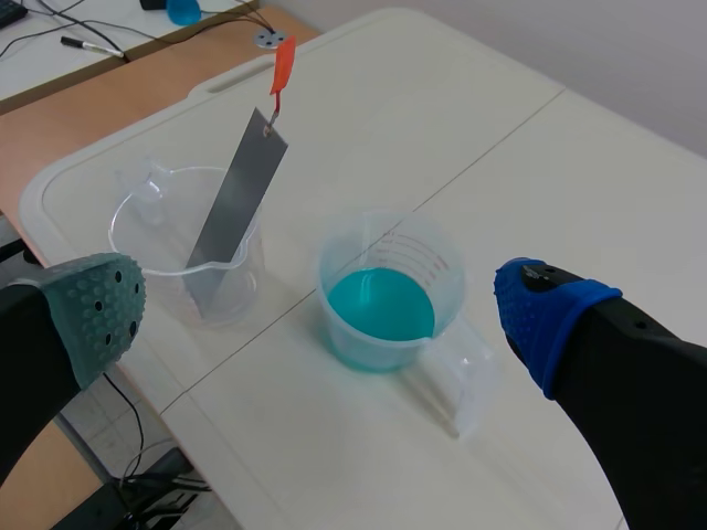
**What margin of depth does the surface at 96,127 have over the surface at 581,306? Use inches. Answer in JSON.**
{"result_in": 25.5}

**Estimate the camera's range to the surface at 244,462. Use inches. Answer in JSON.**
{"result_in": 10.8}

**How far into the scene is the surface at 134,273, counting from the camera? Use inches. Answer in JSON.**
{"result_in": 4.2}

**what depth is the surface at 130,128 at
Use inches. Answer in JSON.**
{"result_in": 16.9}

